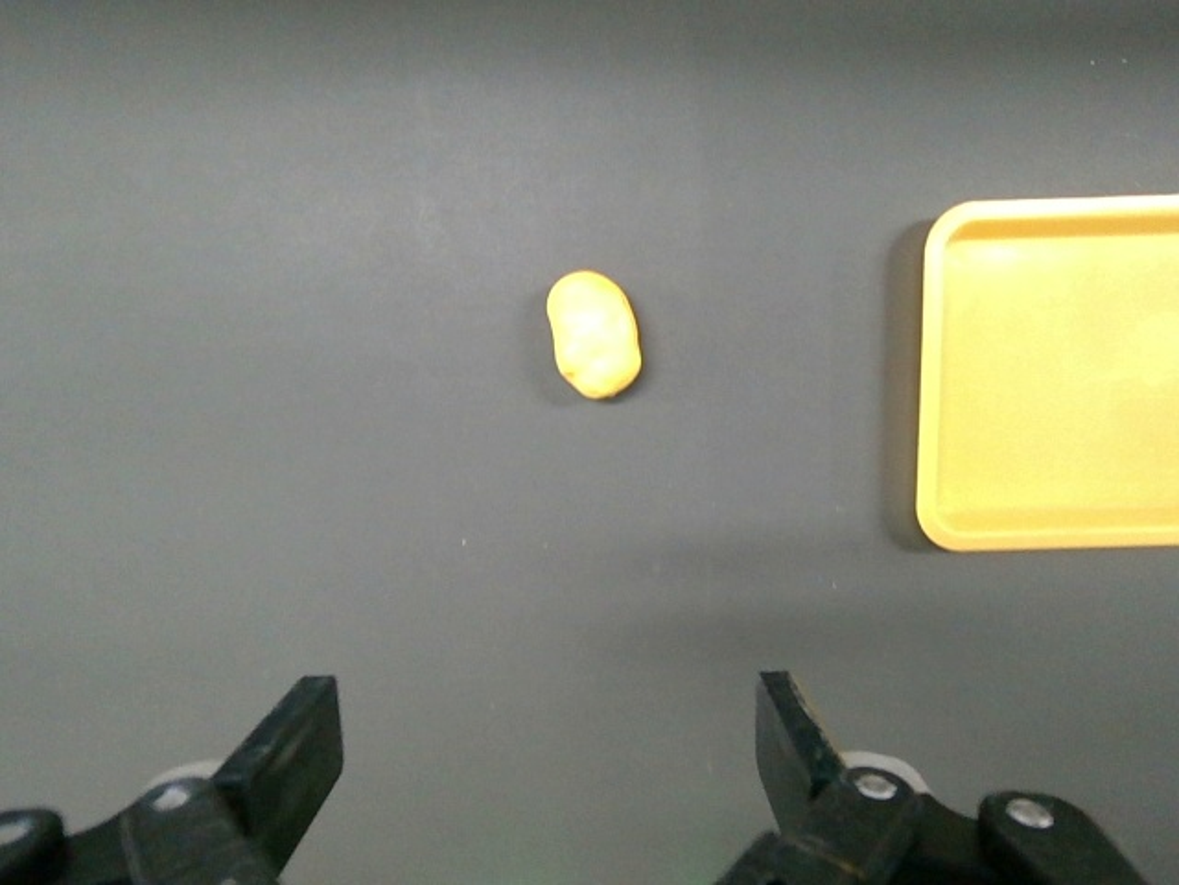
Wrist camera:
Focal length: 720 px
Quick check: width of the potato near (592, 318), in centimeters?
6.0

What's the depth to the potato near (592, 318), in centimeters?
51.3

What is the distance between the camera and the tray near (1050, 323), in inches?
21.7

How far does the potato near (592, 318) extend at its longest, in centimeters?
9.5

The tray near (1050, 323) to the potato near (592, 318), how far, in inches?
14.1

